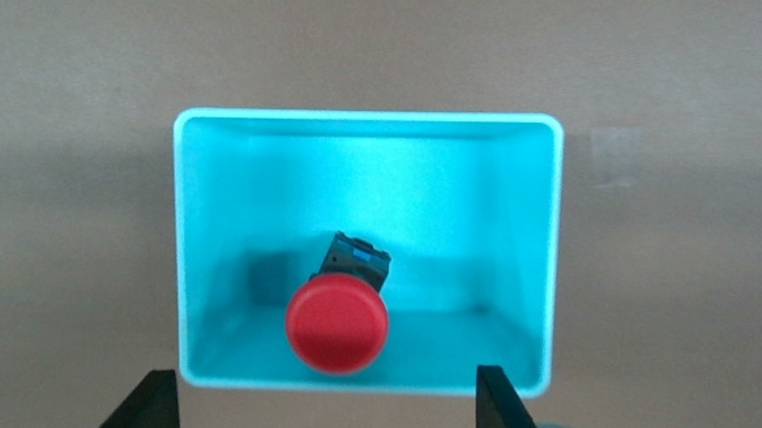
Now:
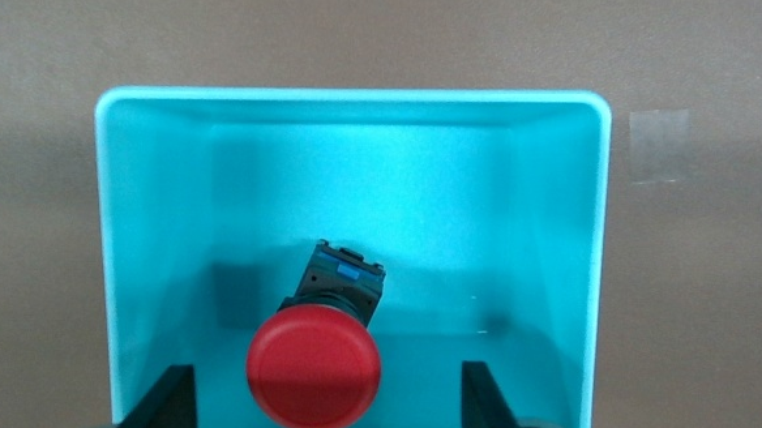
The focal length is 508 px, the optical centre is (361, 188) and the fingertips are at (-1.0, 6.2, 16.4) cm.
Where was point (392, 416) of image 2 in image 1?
[395, 366]
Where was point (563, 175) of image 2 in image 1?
[529, 179]
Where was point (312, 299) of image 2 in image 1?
[335, 272]
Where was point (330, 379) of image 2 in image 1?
[350, 330]
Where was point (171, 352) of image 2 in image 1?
[219, 319]
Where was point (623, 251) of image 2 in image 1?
[586, 244]
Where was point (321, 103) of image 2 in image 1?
[343, 121]
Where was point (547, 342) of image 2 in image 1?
[519, 317]
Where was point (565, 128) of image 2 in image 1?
[530, 143]
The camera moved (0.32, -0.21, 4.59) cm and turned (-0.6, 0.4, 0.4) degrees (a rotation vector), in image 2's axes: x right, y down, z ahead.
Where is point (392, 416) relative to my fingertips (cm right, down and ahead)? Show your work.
Same point in image 1: (395, 366)
Lens distortion: small
Corrected for the turn = (395, 366) rotated by (0.6, -0.4, -0.4) degrees = (393, 360)
Parallax in y = 360 - 416 = -56 px
Pixels from centre = 360 - 188 = 172 px
Depth = (focal length * move down - pixels from centre * move ahead) / parallax = (508 * (-0.21) - 172 * 4.59) / (-56) = (-106.68 - 789.48) / (-56) = -896.16 / (-56) = 16.0 cm
Right of the camera = (x - centre x) * depth / focal length = (392 - 361) * 16.0 / 508 = 1.0 cm
Down from the camera = (y - centre y) * depth / focal length = (416 - 188) * 16.0 / 508 = 7.2 cm
Offset = (right, down, depth) - fingertips = (1.0, 7.2, 16.0) - (-1.0, 6.2, 16.4) = (2.0, 1.0, -0.4) cm
Would closing now pinch that exact spot? maybe
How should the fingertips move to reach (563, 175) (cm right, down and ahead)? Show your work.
Same point in image 1: (529, 179)
Lens distortion: small
Corrected for the turn = (529, 179) rotated by (0.6, -0.4, -0.4) degrees = (525, 173)
Parallax in x = 525 - 563 = -38 px
Pixels from centre = 525 - 361 = 164 px
Depth = (focal length * move right - pixels from centre * move ahead) / parallax = (508 * 0.32 - 164 * 4.59) / (-38) = (162.56 - 752.76) / (-38) = -590.2 / (-38) = 15.5 cm
Right of the camera = (x - centre x) * depth / focal length = (563 - 361) * 15.5 / 508 = 6.2 cm
Down from the camera = (y - centre y) * depth / focal length = (175 - 188) * 15.5 / 508 = -0.4 cm
Offset = (right, down, depth) - fingertips = (6.2, -0.4, 15.5) - (-1.0, 6.2, 16.4) = (7.2, -6.6, -0.9) cm
Would closing now pinch that exact spot? no
